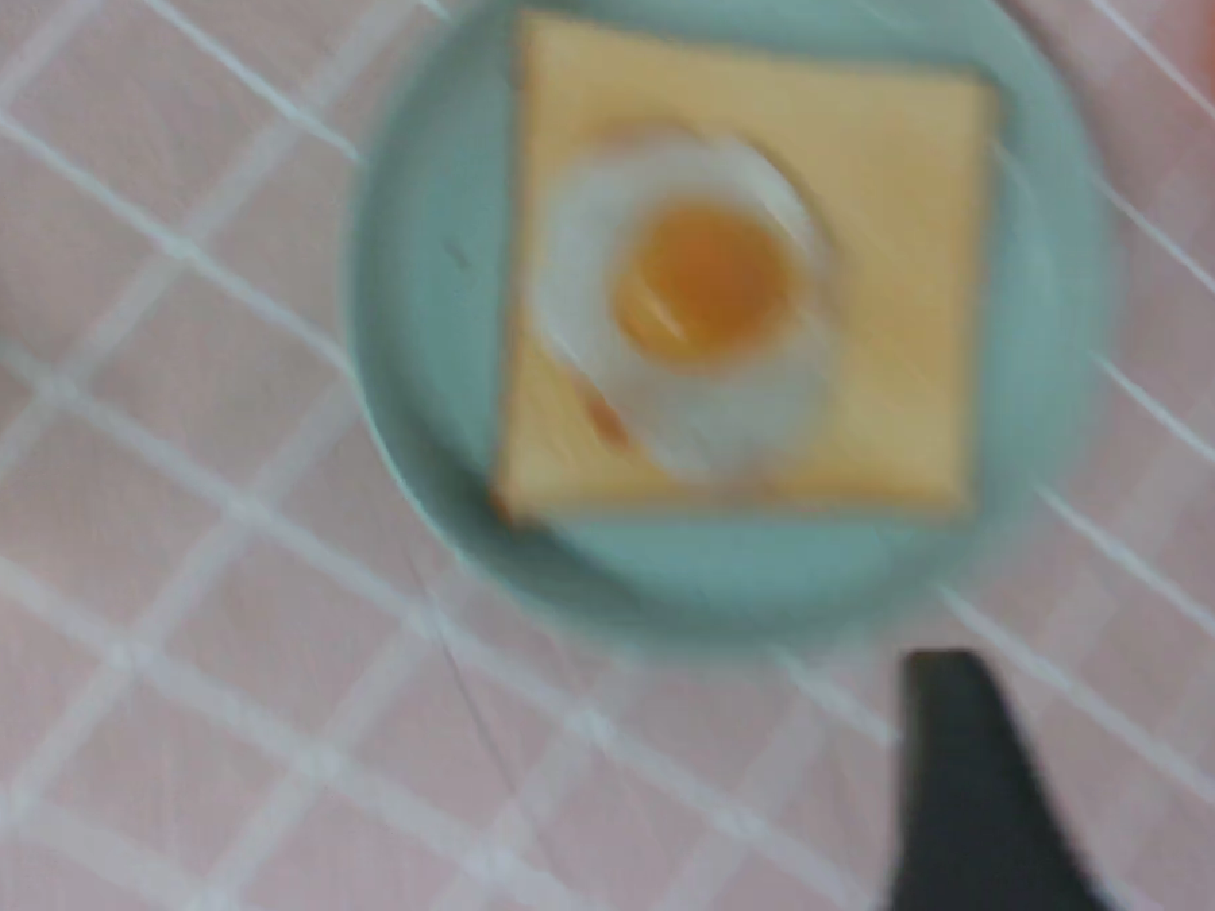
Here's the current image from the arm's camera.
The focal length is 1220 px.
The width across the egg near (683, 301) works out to 7 centimetres.
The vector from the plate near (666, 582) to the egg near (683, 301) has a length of 8 centimetres.
